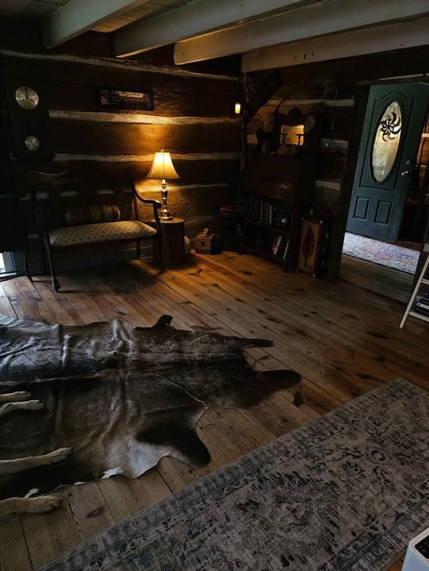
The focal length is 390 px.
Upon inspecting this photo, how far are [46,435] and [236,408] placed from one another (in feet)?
3.27

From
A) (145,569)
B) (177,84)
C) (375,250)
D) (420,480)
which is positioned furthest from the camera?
(375,250)

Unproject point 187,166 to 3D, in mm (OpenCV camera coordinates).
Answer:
(-331, -1457, 4738)

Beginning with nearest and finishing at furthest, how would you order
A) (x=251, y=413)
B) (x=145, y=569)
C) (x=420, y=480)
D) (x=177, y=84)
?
1. (x=145, y=569)
2. (x=420, y=480)
3. (x=251, y=413)
4. (x=177, y=84)

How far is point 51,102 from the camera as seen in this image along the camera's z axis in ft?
12.2

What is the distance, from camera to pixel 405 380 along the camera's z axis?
2488 mm

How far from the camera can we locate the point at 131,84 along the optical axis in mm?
4082

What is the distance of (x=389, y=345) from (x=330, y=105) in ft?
8.25

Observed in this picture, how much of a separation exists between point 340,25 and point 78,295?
300cm

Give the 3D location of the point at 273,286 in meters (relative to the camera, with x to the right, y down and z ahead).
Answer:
(0.60, 0.01, 3.98)

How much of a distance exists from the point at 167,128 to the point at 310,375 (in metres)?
3.28

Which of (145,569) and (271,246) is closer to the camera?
(145,569)

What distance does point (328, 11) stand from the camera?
271 cm

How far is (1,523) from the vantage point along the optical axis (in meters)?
1.53

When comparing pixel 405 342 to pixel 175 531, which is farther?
pixel 405 342

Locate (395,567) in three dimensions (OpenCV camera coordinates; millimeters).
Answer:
(655, 1020, 1402)

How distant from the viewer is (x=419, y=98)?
4977mm

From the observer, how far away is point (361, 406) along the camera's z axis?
7.28 ft

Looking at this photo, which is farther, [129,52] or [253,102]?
[253,102]

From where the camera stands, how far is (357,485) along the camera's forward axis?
5.63ft

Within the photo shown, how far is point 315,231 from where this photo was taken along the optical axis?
4.12 metres

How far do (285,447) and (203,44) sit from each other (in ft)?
12.5

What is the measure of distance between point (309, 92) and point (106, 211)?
8.20ft
